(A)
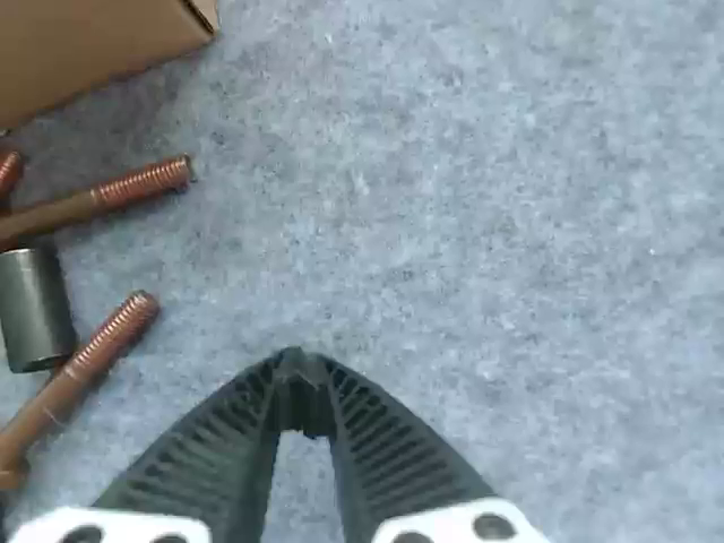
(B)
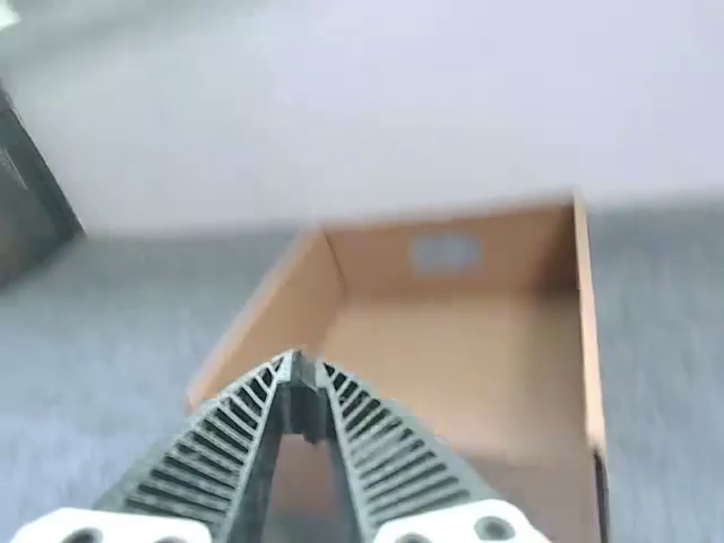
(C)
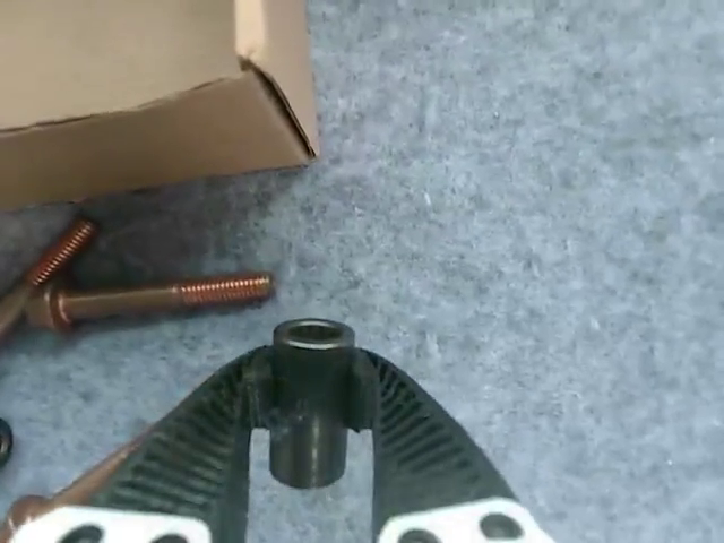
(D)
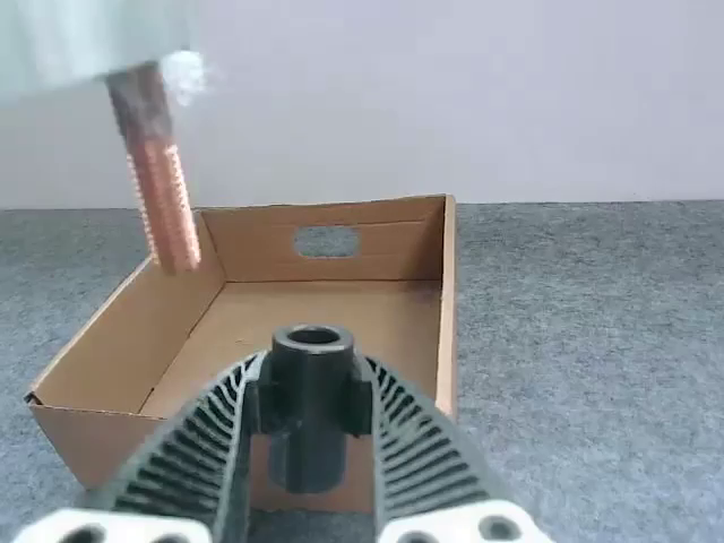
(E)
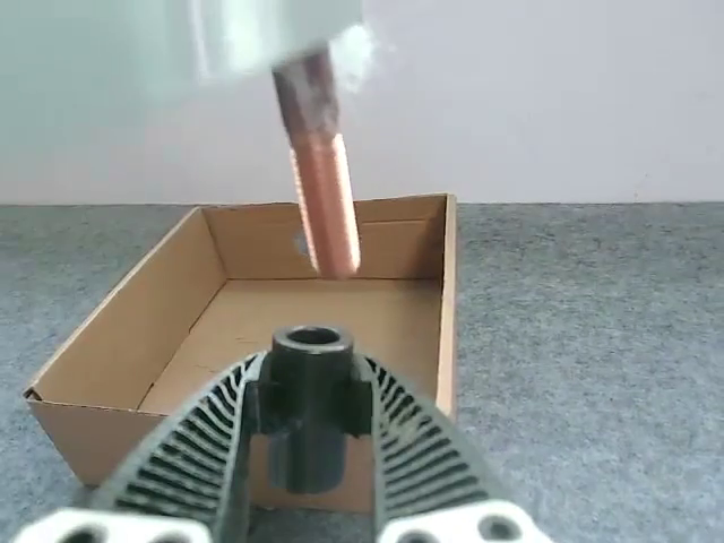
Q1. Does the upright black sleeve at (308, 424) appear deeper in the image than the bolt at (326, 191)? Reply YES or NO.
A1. YES

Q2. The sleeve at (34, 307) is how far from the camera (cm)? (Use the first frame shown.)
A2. 15.0 centimeters

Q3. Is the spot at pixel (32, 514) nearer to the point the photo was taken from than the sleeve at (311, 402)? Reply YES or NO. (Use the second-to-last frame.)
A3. NO

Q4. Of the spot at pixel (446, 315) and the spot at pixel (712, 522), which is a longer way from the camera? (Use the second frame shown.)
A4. the spot at pixel (446, 315)

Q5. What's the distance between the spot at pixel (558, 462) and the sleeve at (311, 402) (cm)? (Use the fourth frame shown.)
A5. 16.7 centimeters

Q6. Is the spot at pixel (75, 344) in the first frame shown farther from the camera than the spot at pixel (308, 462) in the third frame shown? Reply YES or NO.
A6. YES

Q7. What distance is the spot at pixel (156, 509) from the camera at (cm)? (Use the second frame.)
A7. 7.7 centimeters

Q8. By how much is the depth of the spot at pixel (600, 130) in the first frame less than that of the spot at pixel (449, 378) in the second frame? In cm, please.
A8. 18.5 centimeters

